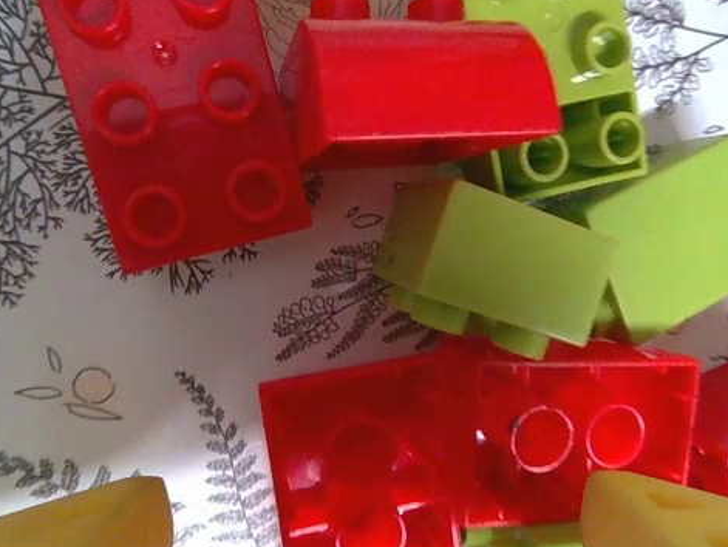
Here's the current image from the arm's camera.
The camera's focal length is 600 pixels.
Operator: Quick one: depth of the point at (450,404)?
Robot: 105mm
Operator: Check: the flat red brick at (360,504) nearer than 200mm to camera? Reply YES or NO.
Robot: YES
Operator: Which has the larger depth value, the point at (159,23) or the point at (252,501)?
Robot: the point at (252,501)
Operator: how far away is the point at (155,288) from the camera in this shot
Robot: 115mm
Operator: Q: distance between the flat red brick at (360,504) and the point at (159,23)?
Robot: 86mm
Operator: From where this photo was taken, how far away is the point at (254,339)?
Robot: 120mm
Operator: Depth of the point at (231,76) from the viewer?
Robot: 95mm
